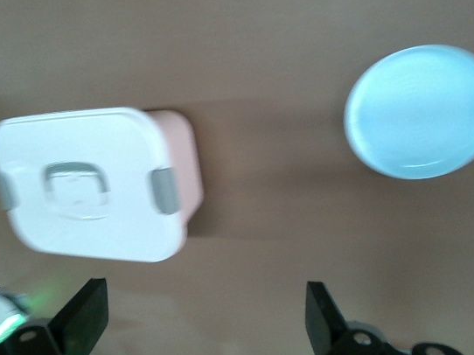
1. I need to line up with the light blue plate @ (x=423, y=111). How far sideways?
right: 28.0 cm
2. Seen from my wrist camera, is the light blue plate above or below my line, and how far?
up: 9.9 cm
3. How far past the fingertips, in the pointing direction, is the light blue plate?
31.4 cm
